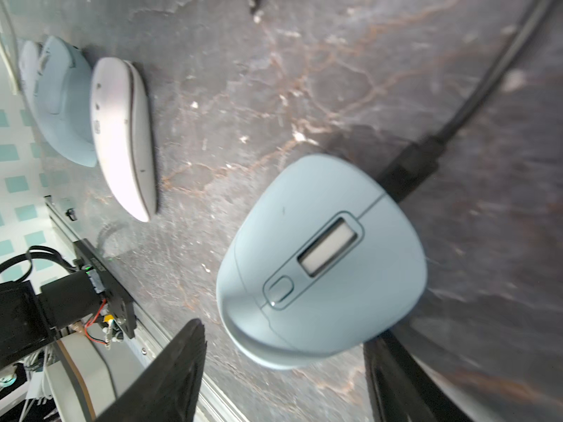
Input: Tell me how far into the scene pixel x=412, y=150 sits, measured from the camera. Give it in cm.
Output: About 7.6 cm.
Input: Range to pixel x=19, y=87 in cm?
Output: About 40.4 cm.
Input: What's the distance from my viewpoint to pixel x=454, y=62 in cm?
Output: About 6.6 cm.
Input: Need depth of pixel x=316, y=91 from the camera. Give it in cm.
Output: About 9.1 cm.
Input: What's the depth of pixel x=135, y=193 in this frame in cm?
Output: About 17.3 cm.
Input: What distance is pixel x=542, y=407 from the camera at in cm?
Output: About 7.6 cm.
